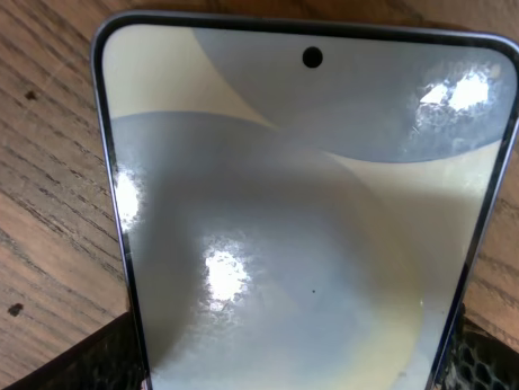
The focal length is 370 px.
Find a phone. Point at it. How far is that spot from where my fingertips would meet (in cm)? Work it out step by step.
Where the fingertips would meet: at (295, 333), depth: about 9.5 cm
Phone: at (310, 136), depth: about 6.4 cm
Forward = object depth - fingertip depth = 6.4 - 9.5 = -3.1 cm
Right of the fingertips: about 0.3 cm
Down from the fingertips: about -4.5 cm
Straight-line distance = sqrt(forward^2 + right^2 + down^2) = sqrt((-3.1)^2 + 0.3^2 + (-4.5)^2) = 5.5 cm
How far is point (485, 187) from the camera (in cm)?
6.8
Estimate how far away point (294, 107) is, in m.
0.062
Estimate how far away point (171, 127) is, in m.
0.064
